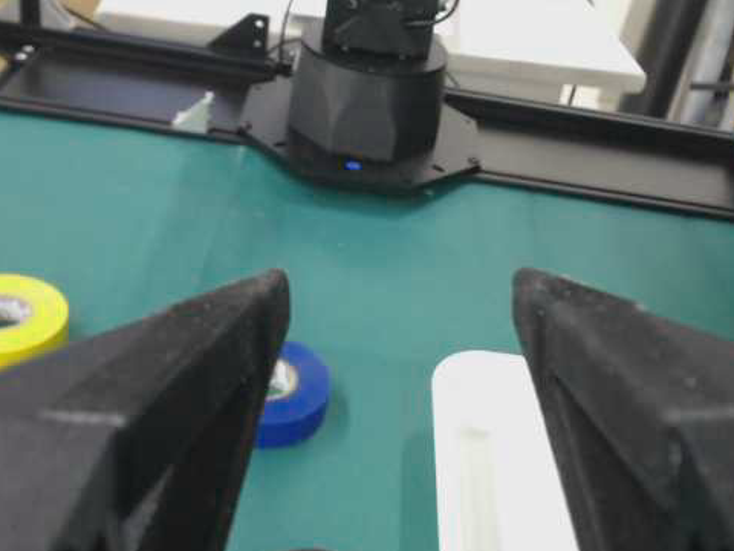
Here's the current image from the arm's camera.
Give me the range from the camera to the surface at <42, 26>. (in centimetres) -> 93.8 cm
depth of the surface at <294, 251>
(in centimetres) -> 70.3 cm
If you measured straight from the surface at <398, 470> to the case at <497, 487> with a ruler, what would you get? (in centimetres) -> 5.4 cm
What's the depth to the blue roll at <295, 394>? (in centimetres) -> 54.8 cm
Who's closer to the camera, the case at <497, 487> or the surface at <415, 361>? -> the case at <497, 487>
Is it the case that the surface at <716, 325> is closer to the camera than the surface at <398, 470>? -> no
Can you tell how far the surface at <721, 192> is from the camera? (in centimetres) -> 90.0 cm
